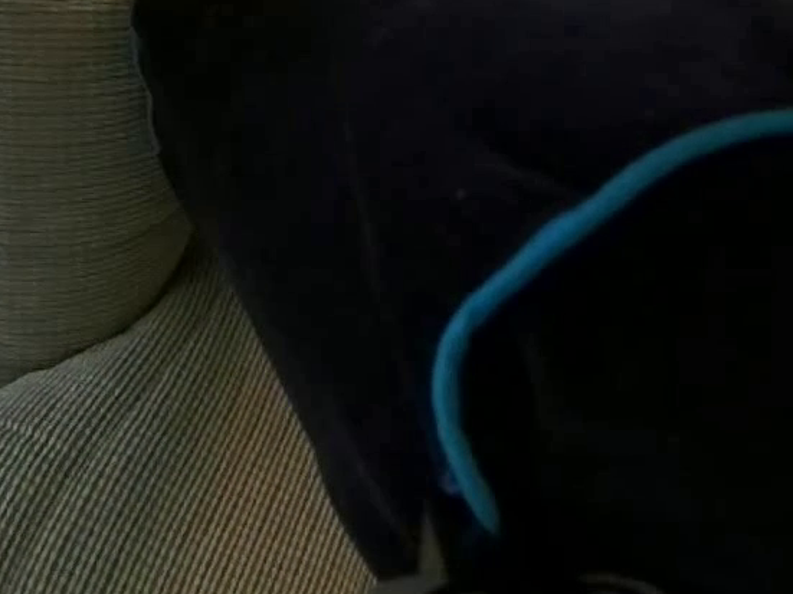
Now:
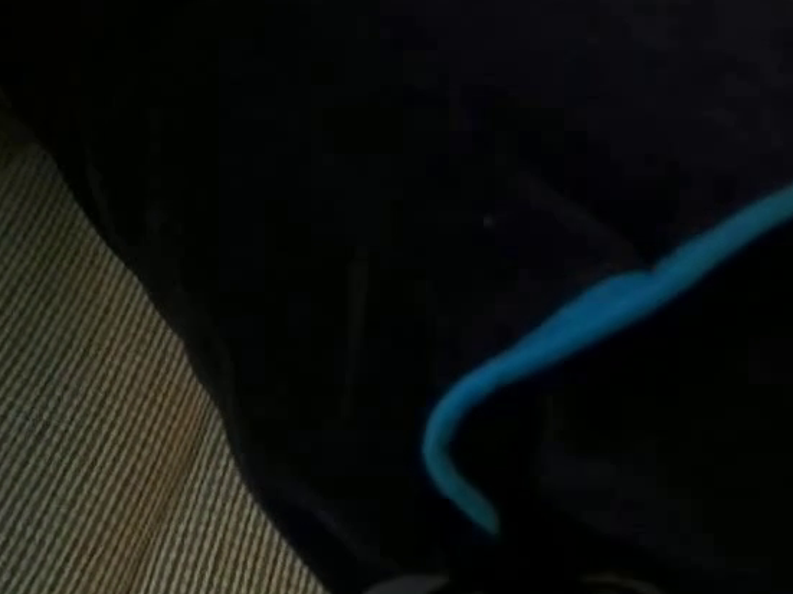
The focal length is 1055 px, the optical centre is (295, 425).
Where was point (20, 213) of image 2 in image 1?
[242, 319]
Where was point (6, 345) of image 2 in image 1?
[241, 426]
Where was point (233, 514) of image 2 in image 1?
hidden
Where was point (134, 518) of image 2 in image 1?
[354, 559]
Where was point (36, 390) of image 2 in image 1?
[268, 460]
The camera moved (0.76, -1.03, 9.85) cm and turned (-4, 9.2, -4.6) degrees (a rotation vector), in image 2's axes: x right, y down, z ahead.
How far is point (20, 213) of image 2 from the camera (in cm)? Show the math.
Same point in image 1: (242, 319)
Lens distortion: small
With the camera's turn undone = (242, 319) rotated by (4, -9.2, 4.6) degrees = (80, 230)
Parallax in x = 80 − 20 = 60 px
Pixels from centre = 80 − 295 = -215 px
Depth = (focal length × move right − pixels from centre × move ahead) / parallax = (1055 × 0.76 − (-215) × 9.85) / 60 = (801.8 − (-2117.75)) / 60 = 2919.55 / 60 = 48.7 cm
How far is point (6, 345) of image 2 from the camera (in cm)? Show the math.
Same point in image 1: (241, 426)
Lens distortion: small
With the camera's turn undone = (241, 426) rotated by (4, -9.2, 4.6) degrees = (71, 340)
Parallax in x = 71 − 6 = 65 px
Pixels from centre = 71 − 295 = -224 px
Depth = (focal length × move right − pixels from centre × move ahead) / parallax = (1055 × 0.76 − (-224) × 9.85) / 65 = (801.8 − (-2206.4)) / 65 = 3008.2 / 65 = 46.3 cm
